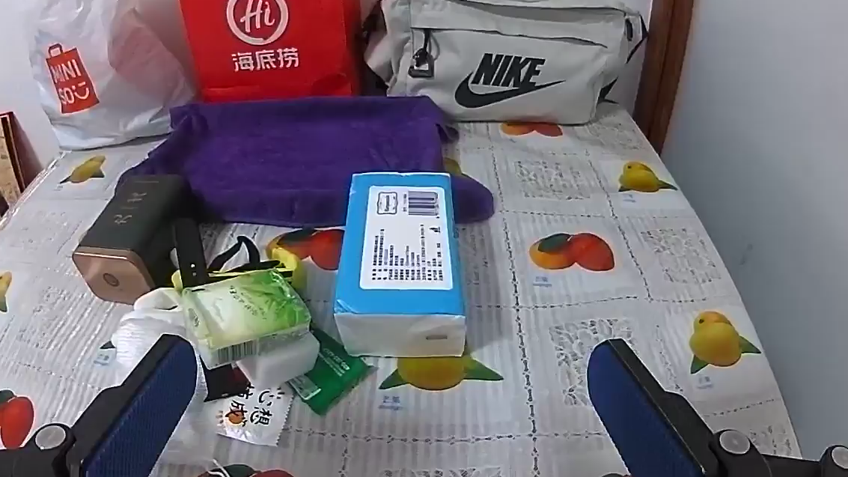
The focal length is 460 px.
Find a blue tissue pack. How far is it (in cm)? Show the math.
Position in the image: (403, 260)
Opposite edges: (338, 265), (460, 264)
Size in the image = √((460 - 338)² + (265 - 264)²) = 122 px
Real size ≈ 8.8 cm
Depth = focal length × real size / size in the image = 460 × 8.8 / 122 = 33.2 cm
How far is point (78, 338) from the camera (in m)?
0.34
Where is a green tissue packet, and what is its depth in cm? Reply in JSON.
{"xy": [245, 313], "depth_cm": 27.8}
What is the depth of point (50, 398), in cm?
28.7
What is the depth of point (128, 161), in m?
0.57
